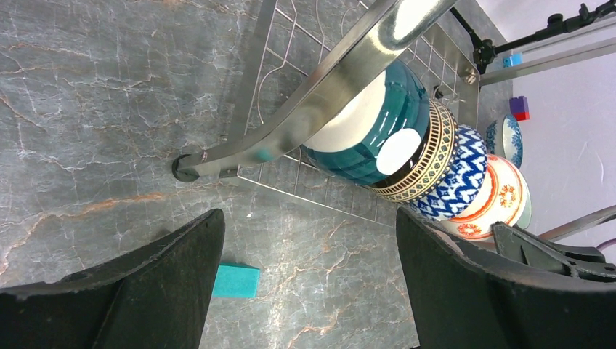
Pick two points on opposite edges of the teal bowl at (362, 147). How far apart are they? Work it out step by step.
Physical size ≈ 9.8 cm
Edge pixels: (332, 174), (425, 89)
Size in pixels = sqrt((425 - 332)^2 + (174 - 89)^2) = 126 px
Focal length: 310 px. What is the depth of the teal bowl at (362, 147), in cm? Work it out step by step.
Distance from the camera = focal length * physical size / size in pixels = 310 * 9.8 / 126 = 24.1 cm
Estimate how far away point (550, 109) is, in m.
0.774
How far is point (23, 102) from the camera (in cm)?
20.0
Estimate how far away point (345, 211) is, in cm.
38.5
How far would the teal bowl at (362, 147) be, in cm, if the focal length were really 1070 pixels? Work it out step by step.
Distance from the camera = focal length * physical size / size in pixels = 1070 * 9.8 / 126 = 83.2 cm
